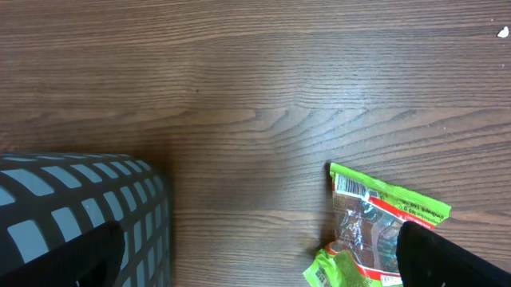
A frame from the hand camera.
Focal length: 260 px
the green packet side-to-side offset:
right: 126 mm
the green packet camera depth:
273 mm
